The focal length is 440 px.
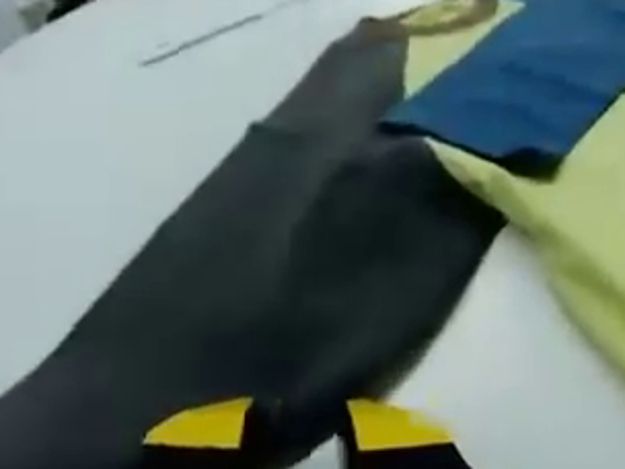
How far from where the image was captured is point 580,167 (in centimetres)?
16.8

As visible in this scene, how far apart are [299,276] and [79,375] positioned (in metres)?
0.096

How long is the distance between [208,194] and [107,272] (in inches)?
2.47

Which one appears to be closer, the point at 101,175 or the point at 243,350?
the point at 243,350

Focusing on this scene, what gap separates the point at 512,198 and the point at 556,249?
1.06 inches

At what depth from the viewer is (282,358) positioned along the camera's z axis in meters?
0.138

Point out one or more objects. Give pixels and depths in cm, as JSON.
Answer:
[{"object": "grey sleeve", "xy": [239, 291], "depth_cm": 16.5}]

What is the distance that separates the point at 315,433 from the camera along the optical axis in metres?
0.122

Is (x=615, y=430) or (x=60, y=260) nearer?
(x=615, y=430)

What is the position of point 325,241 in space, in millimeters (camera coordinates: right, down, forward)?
(5, 3, 169)

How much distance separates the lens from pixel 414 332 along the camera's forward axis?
13.9 cm

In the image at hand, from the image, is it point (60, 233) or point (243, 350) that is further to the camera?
point (60, 233)

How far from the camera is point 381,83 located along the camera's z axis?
0.829 ft

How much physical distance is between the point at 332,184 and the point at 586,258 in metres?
0.110

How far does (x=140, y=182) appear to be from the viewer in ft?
0.781

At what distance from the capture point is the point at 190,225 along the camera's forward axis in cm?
19.8

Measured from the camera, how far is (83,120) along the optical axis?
1.074 ft

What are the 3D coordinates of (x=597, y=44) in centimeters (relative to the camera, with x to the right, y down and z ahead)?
(19.8, -12.8, 23.3)
